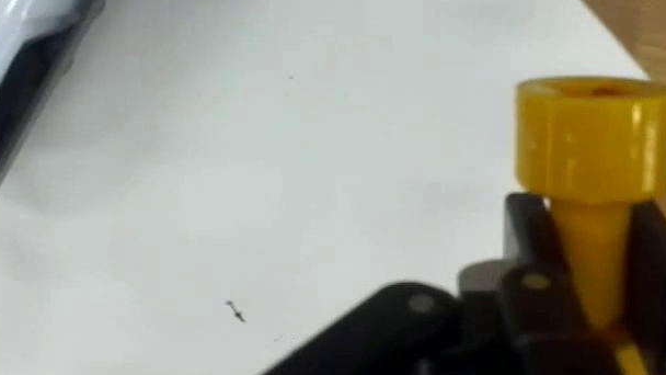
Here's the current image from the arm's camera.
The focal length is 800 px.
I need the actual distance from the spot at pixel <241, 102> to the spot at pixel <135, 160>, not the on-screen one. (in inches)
1.7 inches
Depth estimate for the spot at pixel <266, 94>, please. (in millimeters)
268 millimeters
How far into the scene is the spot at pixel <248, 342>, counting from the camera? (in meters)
0.308 meters
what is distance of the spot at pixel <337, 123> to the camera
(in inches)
10.5 inches
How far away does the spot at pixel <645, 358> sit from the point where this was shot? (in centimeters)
14.5 centimeters
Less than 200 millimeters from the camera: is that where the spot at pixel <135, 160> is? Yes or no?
no
